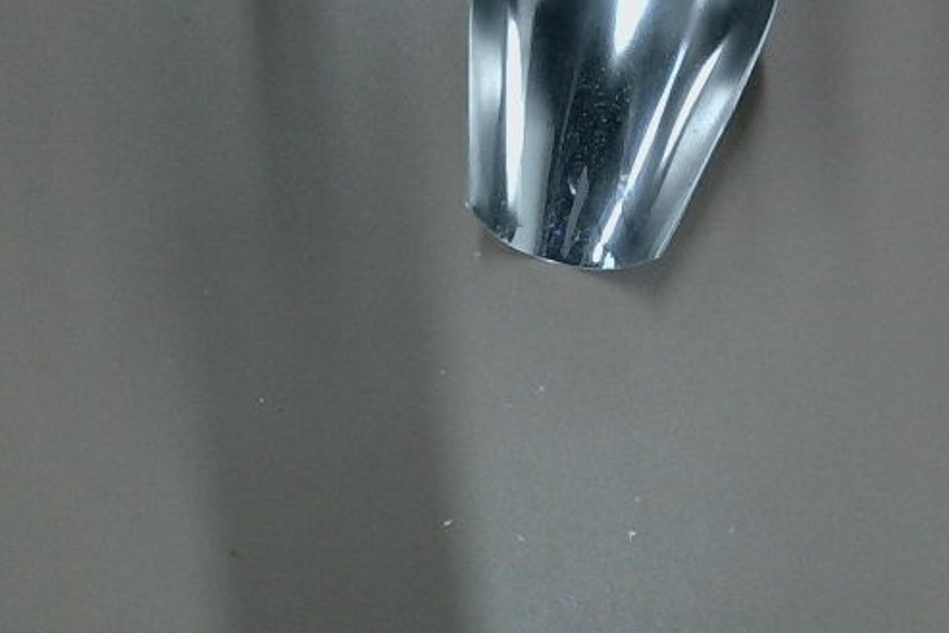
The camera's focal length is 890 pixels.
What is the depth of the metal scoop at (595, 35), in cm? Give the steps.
Actual size ≈ 9.3 cm
Edge pixels: (472, 20), (754, 55)
Size in pixels = √((754 − 472)² + (55 − 20)²) = 284 px
Depth = focal length × actual size ÷ size in pixels = 890 × 9.3 ÷ 284 = 29.1 cm
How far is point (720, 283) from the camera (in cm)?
32.1
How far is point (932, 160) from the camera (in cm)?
32.0
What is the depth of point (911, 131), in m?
0.319
